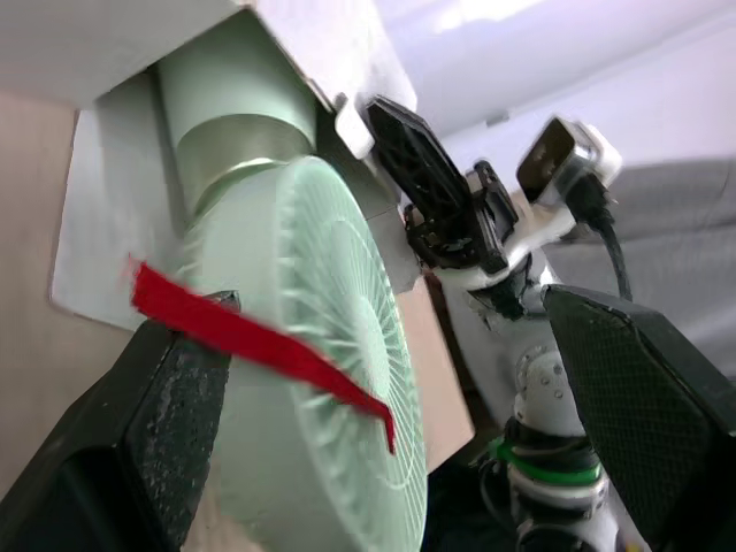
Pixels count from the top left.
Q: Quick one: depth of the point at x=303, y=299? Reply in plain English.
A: Along the camera's viewing axis, the point at x=303, y=299 is 113 millimetres out.
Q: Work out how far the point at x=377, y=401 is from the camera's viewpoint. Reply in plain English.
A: In this image, the depth of the point at x=377, y=401 is roughly 143 millimetres.
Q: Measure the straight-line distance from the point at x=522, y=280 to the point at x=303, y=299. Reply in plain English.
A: The straight-line distance between the point at x=522, y=280 and the point at x=303, y=299 is 195 millimetres.
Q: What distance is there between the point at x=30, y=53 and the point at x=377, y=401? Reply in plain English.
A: Measured point to point, the point at x=30, y=53 and the point at x=377, y=401 are 156 millimetres apart.
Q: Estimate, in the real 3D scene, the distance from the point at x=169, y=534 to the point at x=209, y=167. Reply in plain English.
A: A straight line from the point at x=169, y=534 to the point at x=209, y=167 would be 149 millimetres long.
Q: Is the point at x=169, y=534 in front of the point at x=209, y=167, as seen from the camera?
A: Yes.
